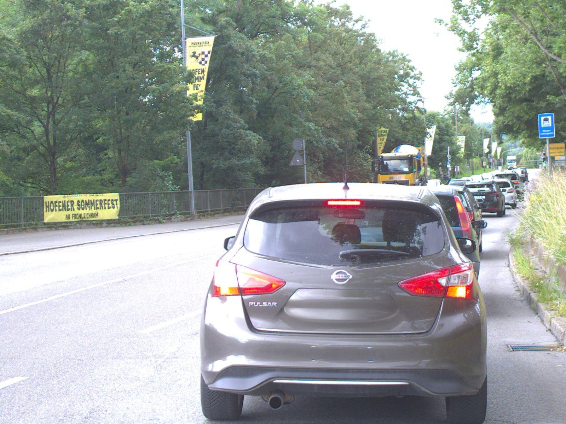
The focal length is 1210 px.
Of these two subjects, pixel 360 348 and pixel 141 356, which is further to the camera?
pixel 141 356

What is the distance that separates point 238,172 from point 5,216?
21.4m

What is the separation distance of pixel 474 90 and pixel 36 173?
32.9 m

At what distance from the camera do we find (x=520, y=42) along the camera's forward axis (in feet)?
178

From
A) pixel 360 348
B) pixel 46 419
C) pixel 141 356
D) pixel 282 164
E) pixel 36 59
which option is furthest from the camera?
pixel 282 164

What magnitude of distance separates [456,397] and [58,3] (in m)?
41.0

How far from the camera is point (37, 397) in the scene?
8.59 metres

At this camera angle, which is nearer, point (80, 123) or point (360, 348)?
point (360, 348)

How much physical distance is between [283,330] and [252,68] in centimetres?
5044

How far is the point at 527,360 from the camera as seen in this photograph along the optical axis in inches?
417

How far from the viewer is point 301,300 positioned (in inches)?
275

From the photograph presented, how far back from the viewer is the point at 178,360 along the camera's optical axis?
34.5 ft

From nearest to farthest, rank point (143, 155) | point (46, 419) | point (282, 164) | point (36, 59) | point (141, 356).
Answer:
point (46, 419) < point (141, 356) < point (36, 59) < point (143, 155) < point (282, 164)

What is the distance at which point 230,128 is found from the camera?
5619cm

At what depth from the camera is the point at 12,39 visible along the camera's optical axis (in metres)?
43.6

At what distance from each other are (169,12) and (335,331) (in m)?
41.3

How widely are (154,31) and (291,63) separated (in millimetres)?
17012

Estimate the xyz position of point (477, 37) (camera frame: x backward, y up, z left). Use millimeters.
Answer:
(-41988, 6032, -6749)

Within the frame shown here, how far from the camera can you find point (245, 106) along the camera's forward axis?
61173mm

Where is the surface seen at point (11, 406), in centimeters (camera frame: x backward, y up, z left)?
(-833, -133, 186)

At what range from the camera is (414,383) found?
687 centimetres

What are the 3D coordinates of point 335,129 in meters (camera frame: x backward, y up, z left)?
(-71.64, 4.84, -3.08)

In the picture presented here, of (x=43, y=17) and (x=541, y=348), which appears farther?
(x=43, y=17)
